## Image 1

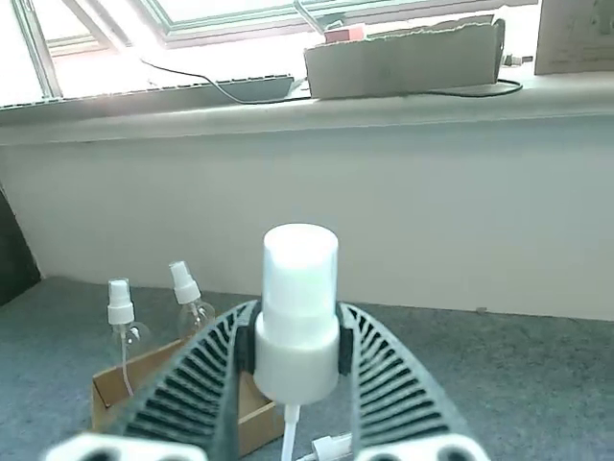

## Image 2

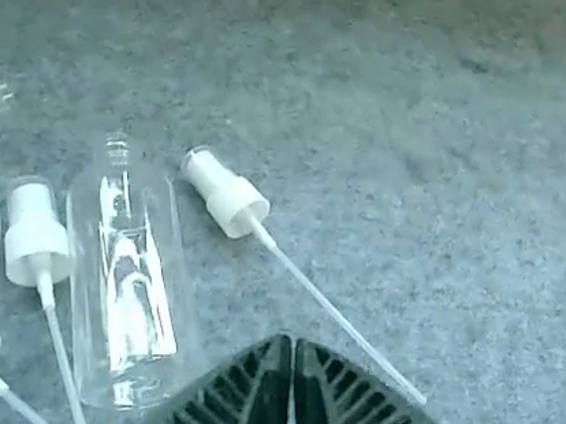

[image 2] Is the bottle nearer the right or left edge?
Left.
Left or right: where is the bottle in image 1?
Left.
